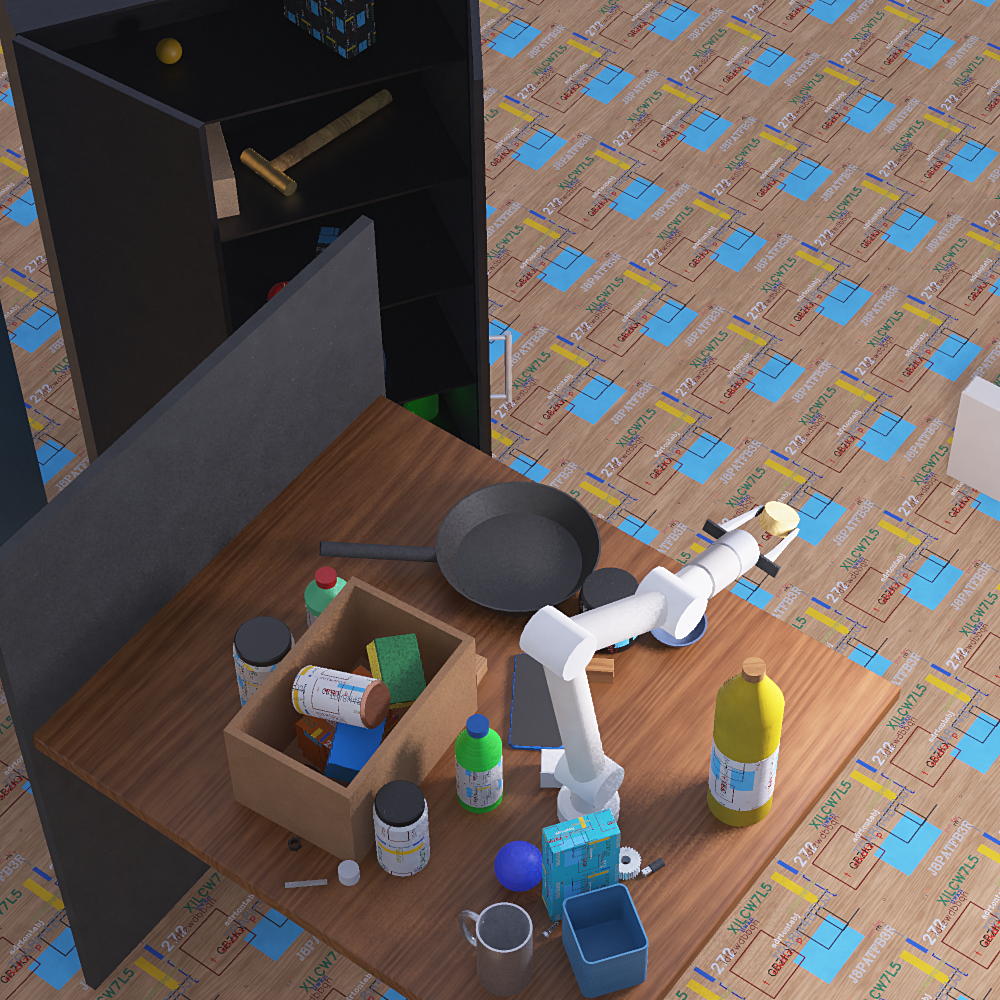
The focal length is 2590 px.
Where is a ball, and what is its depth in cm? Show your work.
Location: (518, 866)
Endpoints: (518, 841), (518, 891)
Apparent span = 891 - 841 = 50 px
Real span ≈ 6.5 cm
Depth = focal length * real span / apparent span = 2590 * 6.5 / 50 = 336.7 cm
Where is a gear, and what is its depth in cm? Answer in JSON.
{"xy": [632, 865], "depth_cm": 344.3}
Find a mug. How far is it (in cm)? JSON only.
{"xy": [501, 947], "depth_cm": 338.1}
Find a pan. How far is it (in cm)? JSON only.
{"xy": [505, 547], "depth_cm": 379.9}
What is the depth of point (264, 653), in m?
3.507
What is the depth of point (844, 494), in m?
4.783
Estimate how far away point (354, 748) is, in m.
3.455
